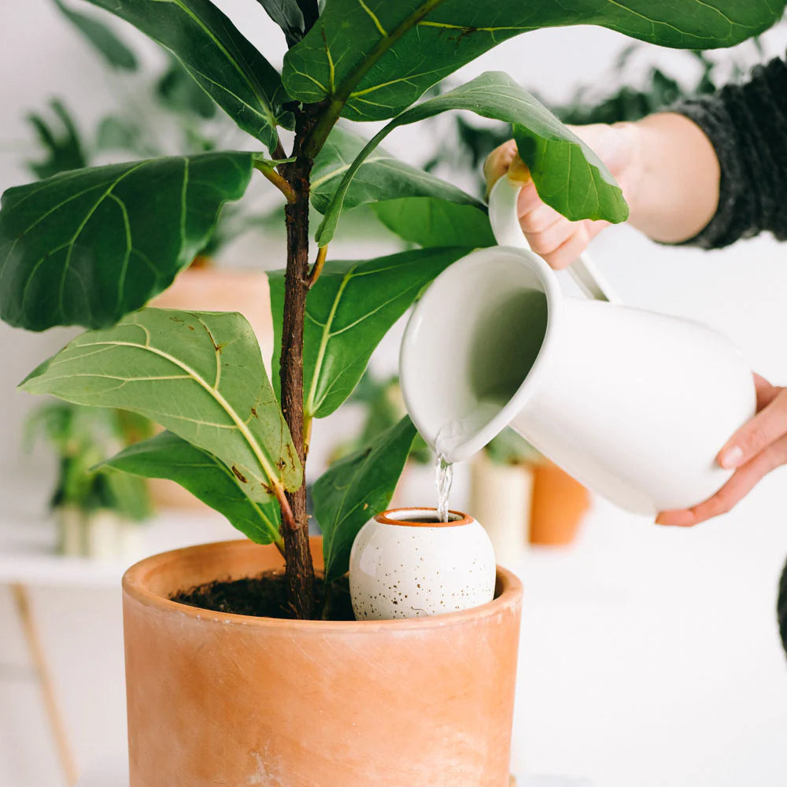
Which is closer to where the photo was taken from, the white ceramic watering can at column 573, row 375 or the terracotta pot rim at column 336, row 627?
It's the terracotta pot rim.
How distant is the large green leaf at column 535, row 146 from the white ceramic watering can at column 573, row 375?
About 5 inches apart.
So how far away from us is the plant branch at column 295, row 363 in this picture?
28 inches or so.
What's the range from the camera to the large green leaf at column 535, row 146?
It's 29 inches away.
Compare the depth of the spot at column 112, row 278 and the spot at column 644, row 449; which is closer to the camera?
Looks like the spot at column 112, row 278.
